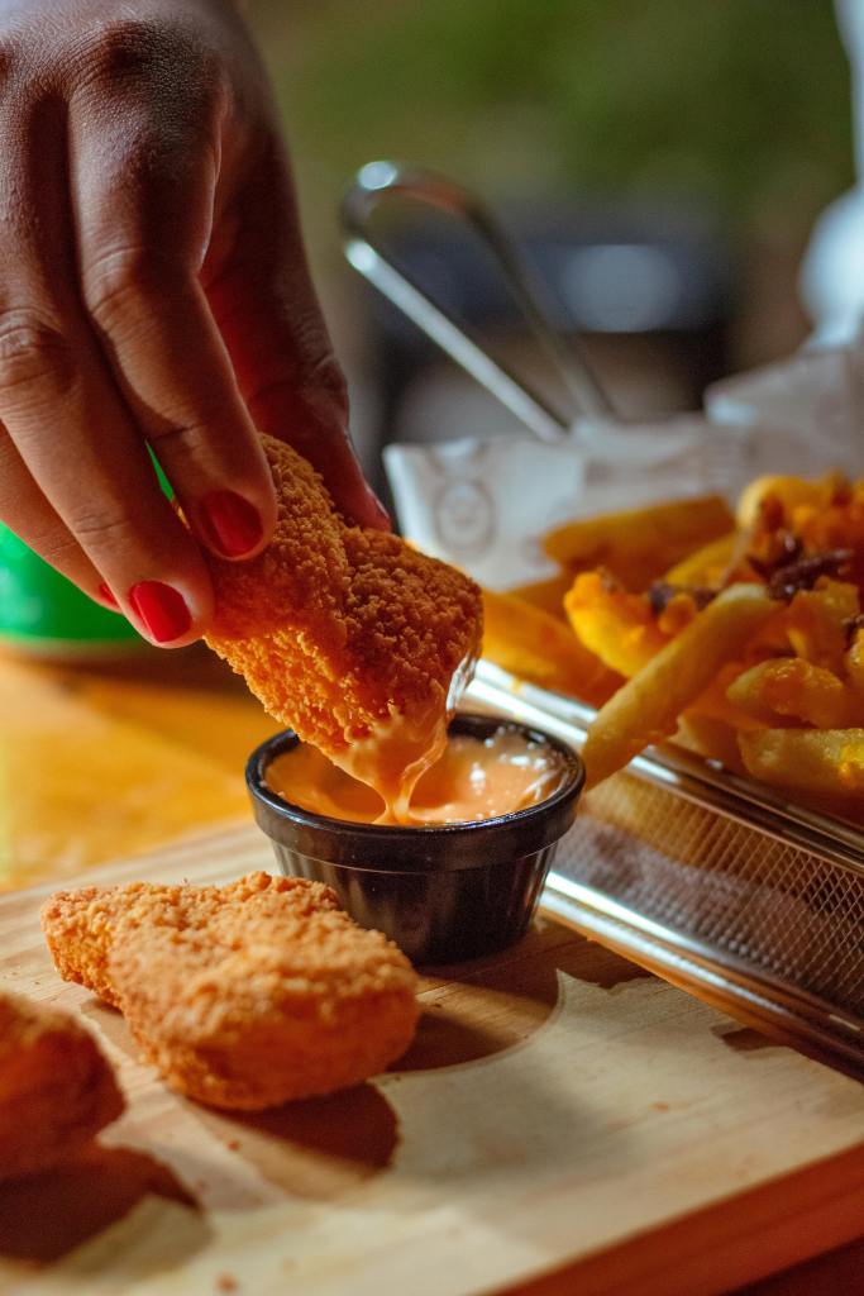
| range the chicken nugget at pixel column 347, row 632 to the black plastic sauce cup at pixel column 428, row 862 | 44 mm. |
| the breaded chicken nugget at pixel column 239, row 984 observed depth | 321 mm. |
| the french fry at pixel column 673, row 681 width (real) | 11 mm. |
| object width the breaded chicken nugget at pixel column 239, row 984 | 37 mm. |
